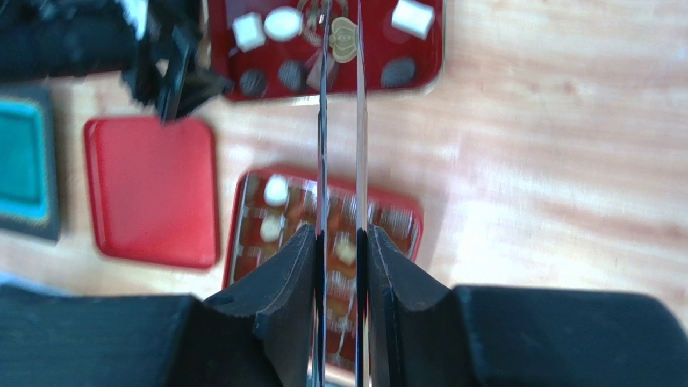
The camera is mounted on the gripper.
Out of the red lid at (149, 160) and the glossy dark-red tray at (390, 44), the one positioned closer to the gripper's fingertips is the glossy dark-red tray.
Horizontally, the white cube at (247, 24) falls on this side of the gripper in the photo: left
the on-screen vertical direction for getting the white cube at (247, 24) to the red lid is down
